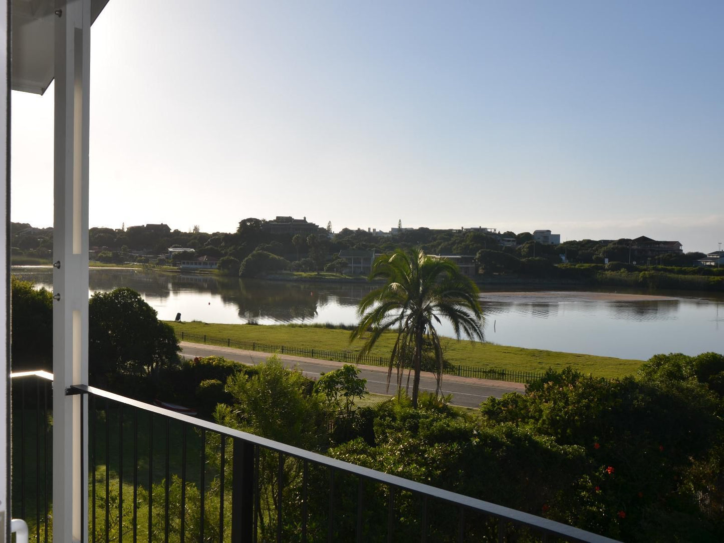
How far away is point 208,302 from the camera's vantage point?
133ft

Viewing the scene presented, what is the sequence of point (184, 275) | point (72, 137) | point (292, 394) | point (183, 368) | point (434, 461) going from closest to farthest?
point (72, 137) → point (434, 461) → point (292, 394) → point (183, 368) → point (184, 275)

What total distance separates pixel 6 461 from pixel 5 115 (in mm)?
311

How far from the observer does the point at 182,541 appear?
5.17ft

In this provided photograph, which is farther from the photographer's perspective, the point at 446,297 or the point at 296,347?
the point at 296,347

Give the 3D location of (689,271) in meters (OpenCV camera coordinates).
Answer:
(26.69, 0.02, 44.34)

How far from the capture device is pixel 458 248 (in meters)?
43.9

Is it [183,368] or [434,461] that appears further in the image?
[183,368]

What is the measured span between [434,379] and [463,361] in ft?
15.2

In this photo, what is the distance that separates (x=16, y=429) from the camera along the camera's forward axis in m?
9.38

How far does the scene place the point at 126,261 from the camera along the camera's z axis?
3120cm

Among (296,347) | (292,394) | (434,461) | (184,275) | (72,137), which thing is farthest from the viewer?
(184,275)

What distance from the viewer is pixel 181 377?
15.7m

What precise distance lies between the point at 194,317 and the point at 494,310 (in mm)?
20987

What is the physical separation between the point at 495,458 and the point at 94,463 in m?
5.40

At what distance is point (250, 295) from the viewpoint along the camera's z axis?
1604 inches

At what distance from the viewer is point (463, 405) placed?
16000 millimetres

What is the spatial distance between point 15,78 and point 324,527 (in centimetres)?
453

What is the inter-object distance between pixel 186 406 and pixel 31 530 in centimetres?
1120

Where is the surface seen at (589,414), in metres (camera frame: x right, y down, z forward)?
(3.53, 2.21, 8.42)

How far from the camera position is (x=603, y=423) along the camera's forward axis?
8.38 m

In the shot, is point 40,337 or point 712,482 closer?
point 712,482

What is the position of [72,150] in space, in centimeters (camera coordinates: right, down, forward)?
(-79, -33, 149)
